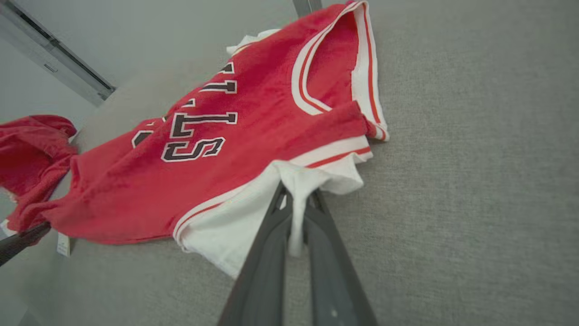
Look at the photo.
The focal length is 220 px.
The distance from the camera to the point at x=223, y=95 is 23.1 cm.
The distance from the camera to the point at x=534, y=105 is 14.3 cm.
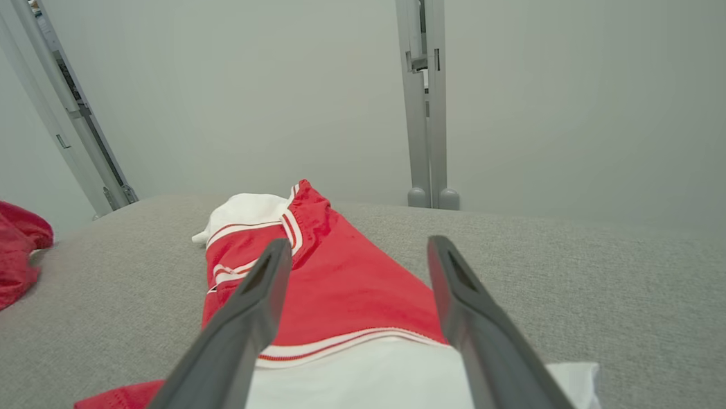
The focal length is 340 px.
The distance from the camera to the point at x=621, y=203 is 60.4 cm.
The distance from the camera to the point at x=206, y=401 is 5.8 cm.
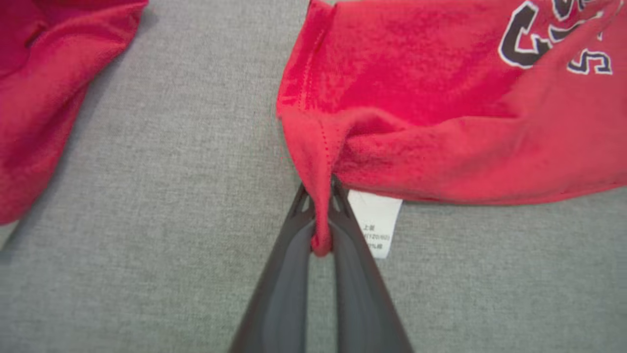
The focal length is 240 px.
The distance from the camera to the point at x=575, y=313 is 12.0 cm.
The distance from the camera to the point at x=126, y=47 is 14.4 cm.
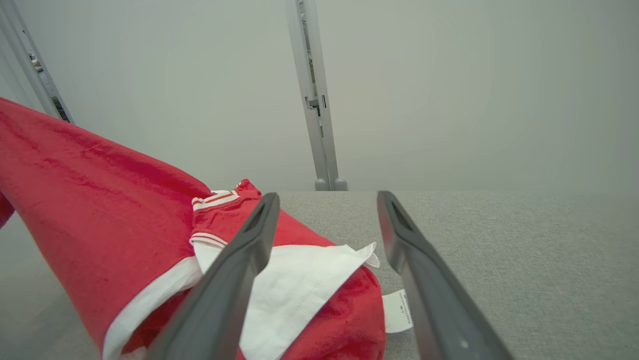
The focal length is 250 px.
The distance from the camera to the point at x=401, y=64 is 62.6 cm.
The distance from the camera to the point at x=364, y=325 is 16.9 cm.
